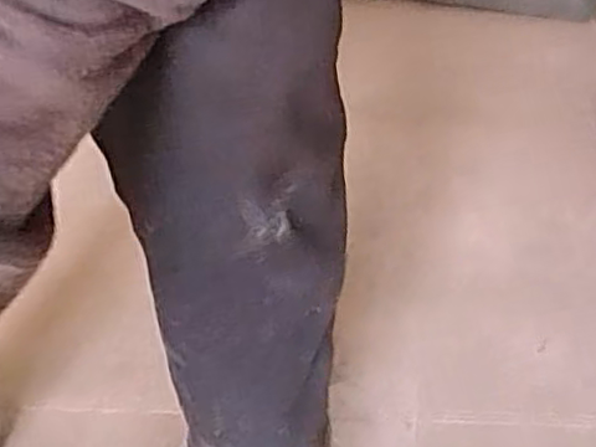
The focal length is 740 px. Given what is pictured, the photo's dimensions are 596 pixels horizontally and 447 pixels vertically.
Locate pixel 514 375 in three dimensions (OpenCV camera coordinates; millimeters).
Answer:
(220, 153, 741)

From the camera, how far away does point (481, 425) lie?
2.258ft

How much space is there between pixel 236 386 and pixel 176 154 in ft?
0.444

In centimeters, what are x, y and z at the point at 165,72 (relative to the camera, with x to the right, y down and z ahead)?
(-5.0, -6.1, 30.7)

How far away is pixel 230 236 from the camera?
339mm

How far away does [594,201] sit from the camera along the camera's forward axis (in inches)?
38.74

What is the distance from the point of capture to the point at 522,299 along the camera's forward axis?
83.8cm

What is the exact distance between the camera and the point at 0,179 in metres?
0.237

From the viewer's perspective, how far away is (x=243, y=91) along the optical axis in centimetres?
29.3

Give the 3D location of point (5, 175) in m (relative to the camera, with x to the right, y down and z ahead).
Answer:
(-0.082, -0.015, 0.237)

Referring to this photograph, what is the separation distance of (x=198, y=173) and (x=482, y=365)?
520 millimetres

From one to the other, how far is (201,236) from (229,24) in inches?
4.18

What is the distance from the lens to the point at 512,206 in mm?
1002

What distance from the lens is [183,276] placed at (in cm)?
36.9

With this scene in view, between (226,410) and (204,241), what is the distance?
0.112 m

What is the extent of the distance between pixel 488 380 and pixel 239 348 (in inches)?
16.81

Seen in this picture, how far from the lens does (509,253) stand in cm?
91.4
